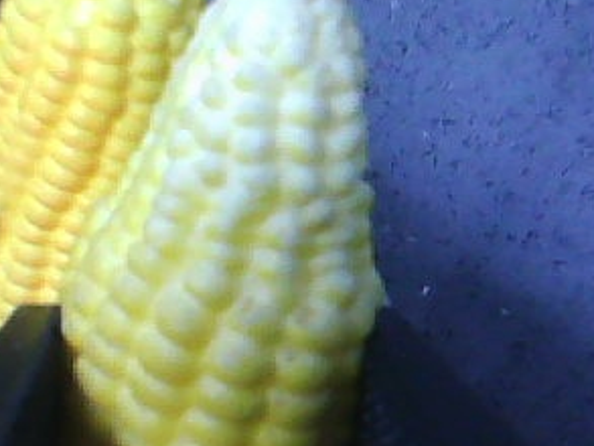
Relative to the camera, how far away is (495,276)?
33.1 cm

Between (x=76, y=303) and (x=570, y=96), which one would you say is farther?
(x=570, y=96)

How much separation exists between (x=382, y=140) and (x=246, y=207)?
24.5 cm

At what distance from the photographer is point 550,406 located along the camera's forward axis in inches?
12.57

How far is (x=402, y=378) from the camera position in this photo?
101mm

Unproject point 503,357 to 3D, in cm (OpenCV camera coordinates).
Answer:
(6.3, 4.1, 32.3)

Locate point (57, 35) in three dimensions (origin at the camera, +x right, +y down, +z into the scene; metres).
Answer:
(-0.040, -0.031, 0.164)

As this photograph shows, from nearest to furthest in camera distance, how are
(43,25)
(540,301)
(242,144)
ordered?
(242,144) → (43,25) → (540,301)

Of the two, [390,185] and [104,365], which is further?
[390,185]

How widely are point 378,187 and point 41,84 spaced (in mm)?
186

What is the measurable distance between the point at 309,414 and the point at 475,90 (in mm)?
254

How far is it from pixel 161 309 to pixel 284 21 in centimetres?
3.2

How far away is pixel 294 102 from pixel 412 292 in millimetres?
233

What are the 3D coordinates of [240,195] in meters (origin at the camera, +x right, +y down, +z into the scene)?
(-0.006, -0.003, 0.100)

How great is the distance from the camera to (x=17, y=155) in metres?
0.170

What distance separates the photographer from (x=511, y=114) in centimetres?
34.5

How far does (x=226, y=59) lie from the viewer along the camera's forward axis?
10.0 centimetres

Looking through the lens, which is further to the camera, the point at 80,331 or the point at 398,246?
the point at 398,246

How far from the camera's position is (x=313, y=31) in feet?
0.330

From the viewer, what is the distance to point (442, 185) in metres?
0.338

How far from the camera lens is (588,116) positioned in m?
0.347

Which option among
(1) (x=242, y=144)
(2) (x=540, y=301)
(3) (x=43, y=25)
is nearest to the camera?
(1) (x=242, y=144)
